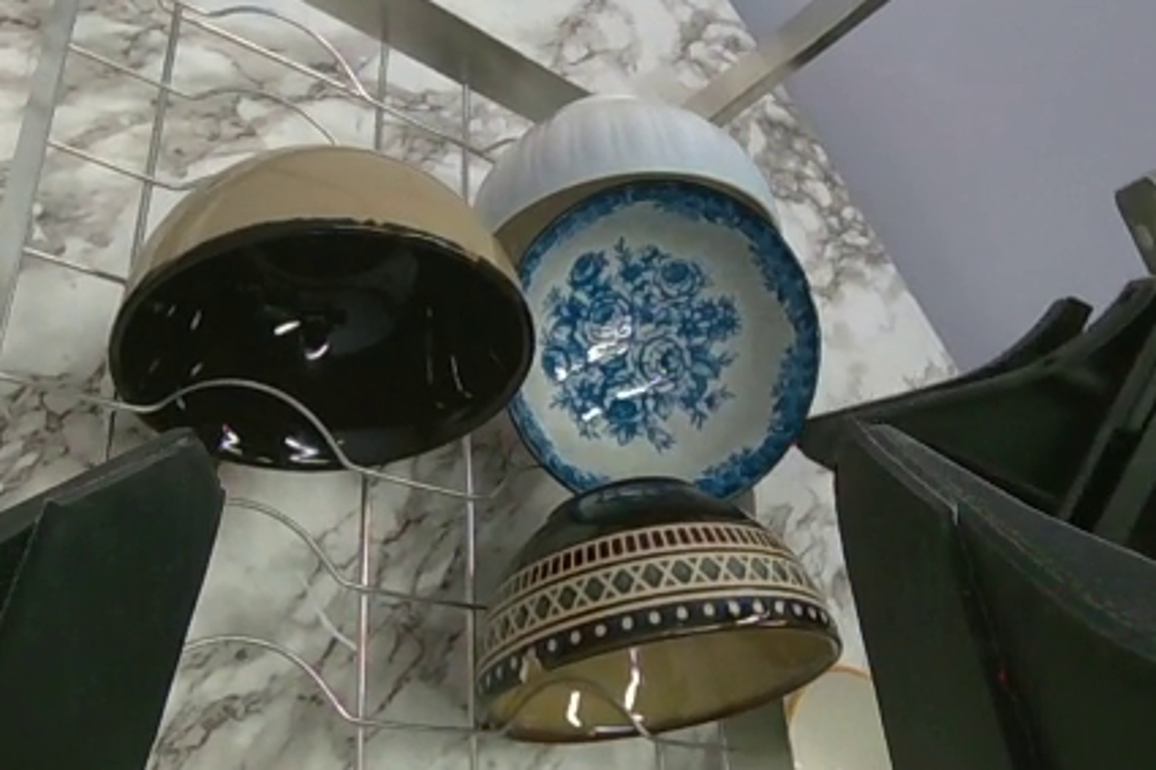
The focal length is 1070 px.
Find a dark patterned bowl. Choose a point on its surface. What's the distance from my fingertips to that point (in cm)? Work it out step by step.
Where the fingertips would meet: pixel (524, 449), depth ≈ 14.9 cm
Dark patterned bowl: pixel (654, 613), depth ≈ 28.3 cm
Forward = object depth − fingertip depth = 28.3 − 14.9 = 13.4 cm
Right of the fingertips ≈ 2.8 cm
Down from the fingertips ≈ 6.0 cm
Straight-line distance = √(forward² + right² + down²) = √(13.4² + 2.8² + 6.0²) = 14.9 cm
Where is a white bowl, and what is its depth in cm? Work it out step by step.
Pixel: (594, 145)
Edges: (483, 187), (744, 151)
Size in pixels = √((744 − 483)² + (187 − 151)²) = 263 px
Physical size ≈ 9.2 cm
Distance = focal length × physical size ÷ size in pixels = 1070 × 9.2 ÷ 263 = 37.4 cm
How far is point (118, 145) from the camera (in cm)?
37.8
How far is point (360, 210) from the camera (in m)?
0.254
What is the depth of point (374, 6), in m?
0.412
